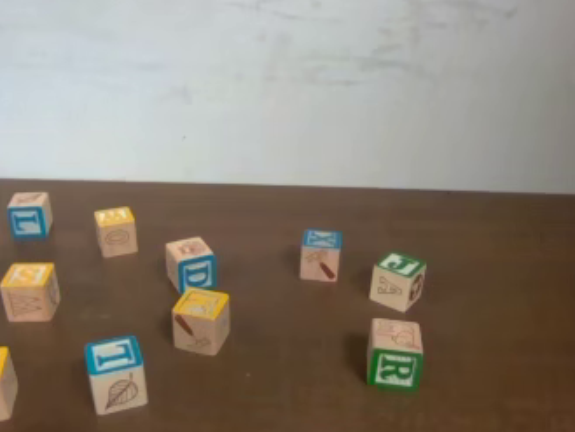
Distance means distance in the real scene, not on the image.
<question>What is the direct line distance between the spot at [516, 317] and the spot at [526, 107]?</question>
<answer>They're about 27.2 centimetres apart.</answer>
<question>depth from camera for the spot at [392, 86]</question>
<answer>The depth is 59.6 centimetres.</answer>
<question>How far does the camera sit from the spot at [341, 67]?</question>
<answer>58.4 centimetres or so.</answer>
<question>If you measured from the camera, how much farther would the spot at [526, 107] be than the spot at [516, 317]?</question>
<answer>I'd say 17.9 centimetres.</answer>
